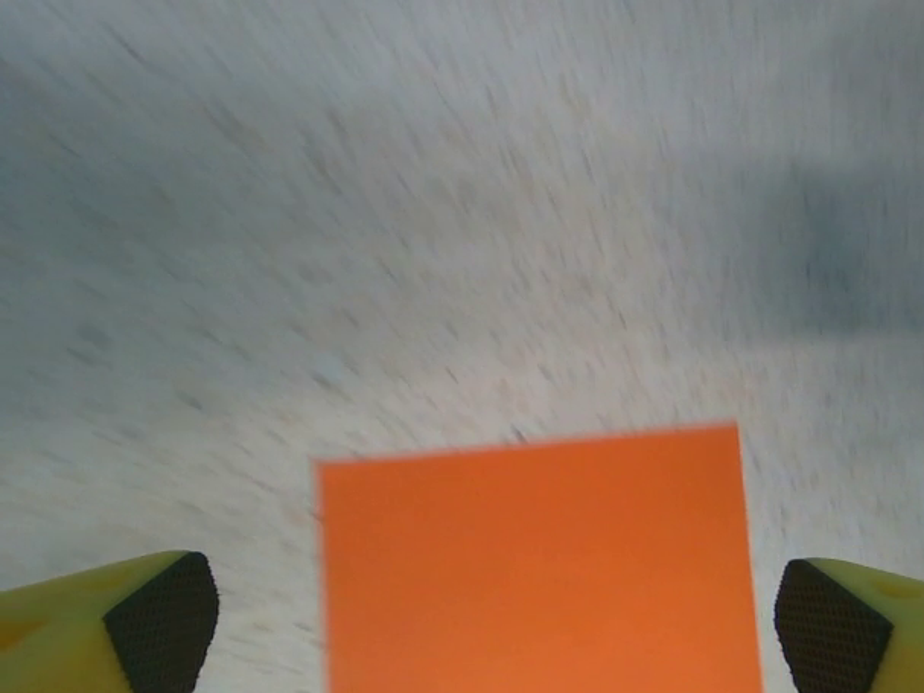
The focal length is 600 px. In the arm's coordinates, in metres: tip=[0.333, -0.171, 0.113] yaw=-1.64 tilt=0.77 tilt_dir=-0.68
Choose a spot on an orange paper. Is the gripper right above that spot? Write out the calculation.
Orange paper: pixel (550, 587)
Spot straight below the gripper: (332, 513)
Offset right in the image: about 0.081 m
Offset up in the image: about -0.029 m
Image right, in the arm's axes = (cos(yaw), sin(yaw)) = (cos(-1.64), sin(-1.64)) = (-0.069, -0.998)
Image up, in the arm's axes = (-sin(yaw), cos(yaw)) = (0.998, -0.069)
Move = offset right * image right + offset up * image up = 0.081 * (-0.069, -0.998) + (-0.029) * (0.998, -0.069) = (-0.035, -0.079) m
New position = tip + move = (0.333, -0.171) + (-0.035, -0.079) = (0.298, -0.250) m
Length of the move = sqrt((-0.035)^2 + (-0.079)^2) = 0.086 m
Lined up (within 0.02 m)? 0.086 >= 0.02, so no
